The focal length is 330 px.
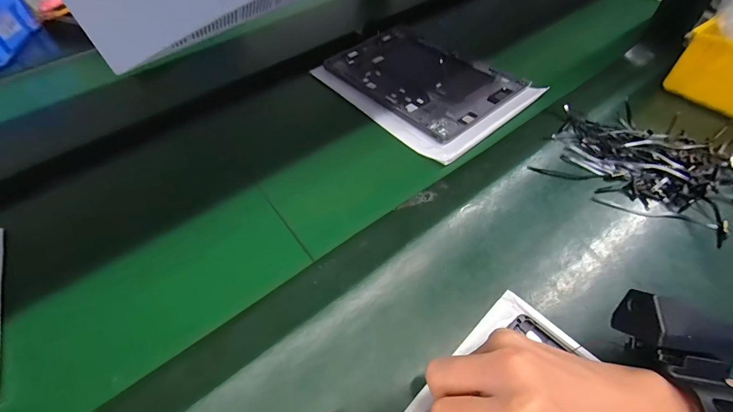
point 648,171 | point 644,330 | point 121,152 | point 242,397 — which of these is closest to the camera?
point 644,330

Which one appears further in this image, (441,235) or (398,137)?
(398,137)

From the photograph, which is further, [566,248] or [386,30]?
[386,30]

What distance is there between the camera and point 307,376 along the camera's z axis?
9.61 inches

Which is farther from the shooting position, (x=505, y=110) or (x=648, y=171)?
(x=505, y=110)

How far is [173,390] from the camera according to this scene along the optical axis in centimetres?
24.0

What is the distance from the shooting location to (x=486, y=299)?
0.272 metres

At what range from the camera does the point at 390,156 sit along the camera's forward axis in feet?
1.246

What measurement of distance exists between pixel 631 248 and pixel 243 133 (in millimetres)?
532

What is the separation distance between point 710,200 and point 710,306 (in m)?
0.109

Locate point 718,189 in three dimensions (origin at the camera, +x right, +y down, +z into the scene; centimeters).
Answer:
(33.7, -1.6, 31.2)

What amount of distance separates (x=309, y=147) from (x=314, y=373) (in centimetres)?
38.8

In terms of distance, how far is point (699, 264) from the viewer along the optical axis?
0.279 m

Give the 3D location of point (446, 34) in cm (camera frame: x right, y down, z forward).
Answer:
(13.6, -29.4, 55.7)

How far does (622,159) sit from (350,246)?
0.989 feet

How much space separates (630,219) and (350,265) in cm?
26.4

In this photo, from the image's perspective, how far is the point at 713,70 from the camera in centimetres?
38.6

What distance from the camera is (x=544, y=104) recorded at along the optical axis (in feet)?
1.340

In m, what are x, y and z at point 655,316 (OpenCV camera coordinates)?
(0.172, 0.066, 0.194)

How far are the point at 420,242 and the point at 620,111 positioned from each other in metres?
0.313

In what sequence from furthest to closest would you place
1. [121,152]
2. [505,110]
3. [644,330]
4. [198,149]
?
1. [198,149]
2. [121,152]
3. [505,110]
4. [644,330]

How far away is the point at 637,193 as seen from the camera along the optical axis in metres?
0.325

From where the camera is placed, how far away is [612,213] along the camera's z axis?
1.027ft
